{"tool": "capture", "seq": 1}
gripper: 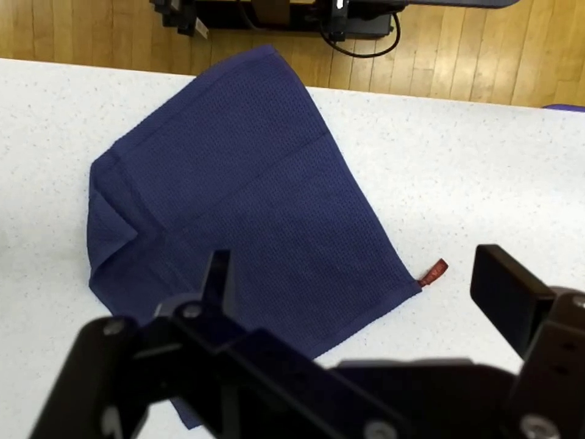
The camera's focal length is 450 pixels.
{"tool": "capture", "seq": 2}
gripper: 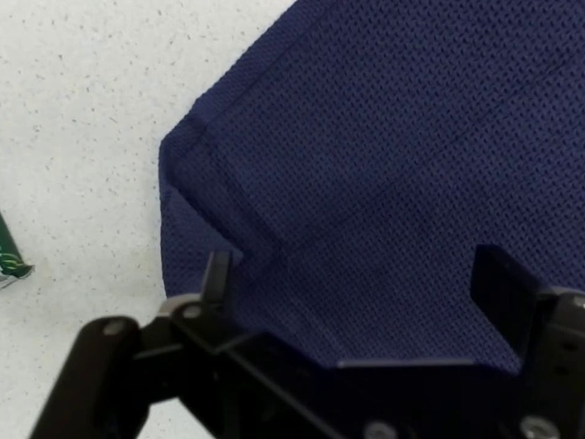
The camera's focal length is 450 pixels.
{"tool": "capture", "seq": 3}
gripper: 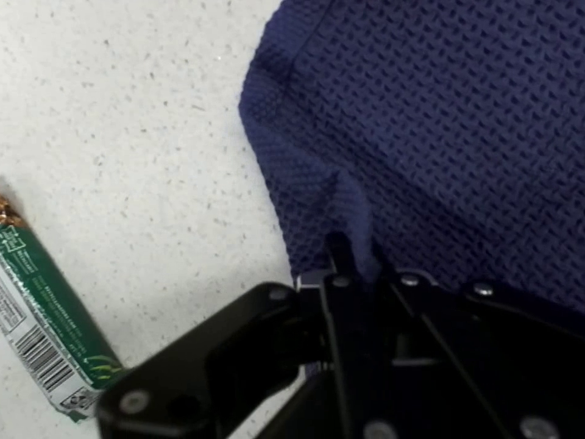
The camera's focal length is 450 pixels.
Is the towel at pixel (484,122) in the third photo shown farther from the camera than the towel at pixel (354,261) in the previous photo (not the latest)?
Nope
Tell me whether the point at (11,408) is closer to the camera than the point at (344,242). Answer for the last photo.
Nope
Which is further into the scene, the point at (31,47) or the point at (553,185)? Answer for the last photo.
point at (31,47)
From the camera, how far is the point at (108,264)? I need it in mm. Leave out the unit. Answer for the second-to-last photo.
327
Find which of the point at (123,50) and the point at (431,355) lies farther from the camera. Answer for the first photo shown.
point at (123,50)
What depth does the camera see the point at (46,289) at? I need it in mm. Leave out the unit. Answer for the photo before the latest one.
342
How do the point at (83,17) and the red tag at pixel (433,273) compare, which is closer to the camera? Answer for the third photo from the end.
red tag at pixel (433,273)
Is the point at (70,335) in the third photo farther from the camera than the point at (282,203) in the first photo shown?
Nope
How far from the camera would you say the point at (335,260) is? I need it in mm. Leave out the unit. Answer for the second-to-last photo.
302
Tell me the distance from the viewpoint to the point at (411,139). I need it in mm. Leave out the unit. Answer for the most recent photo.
161
